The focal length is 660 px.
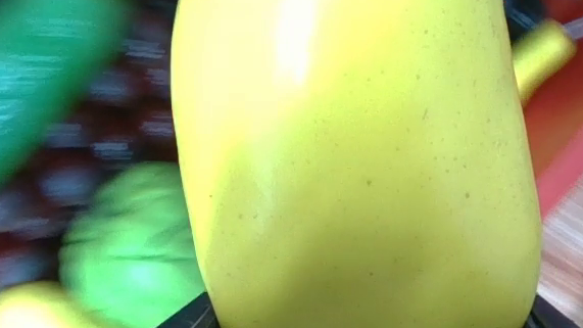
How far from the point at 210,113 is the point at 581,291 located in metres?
0.290

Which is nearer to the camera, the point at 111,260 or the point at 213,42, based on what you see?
the point at 213,42

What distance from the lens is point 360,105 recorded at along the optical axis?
9.1 centimetres

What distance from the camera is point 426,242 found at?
9.9 cm

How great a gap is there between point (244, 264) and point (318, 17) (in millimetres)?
42

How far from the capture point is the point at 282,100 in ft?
0.305

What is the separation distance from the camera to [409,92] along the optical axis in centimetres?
9.1

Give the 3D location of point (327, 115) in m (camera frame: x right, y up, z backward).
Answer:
(0.005, 0.006, -0.092)

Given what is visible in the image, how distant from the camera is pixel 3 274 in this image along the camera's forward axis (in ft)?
0.858

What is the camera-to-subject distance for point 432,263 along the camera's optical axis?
101mm

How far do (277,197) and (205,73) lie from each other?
2.1 centimetres

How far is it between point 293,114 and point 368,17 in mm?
17

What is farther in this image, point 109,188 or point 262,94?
point 109,188

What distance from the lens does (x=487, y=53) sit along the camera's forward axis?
96 mm

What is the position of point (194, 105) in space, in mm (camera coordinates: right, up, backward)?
(-15, 9, -106)

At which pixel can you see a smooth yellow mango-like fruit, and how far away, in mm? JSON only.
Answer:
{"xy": [351, 132], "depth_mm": 92}

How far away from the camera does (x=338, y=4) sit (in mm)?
88
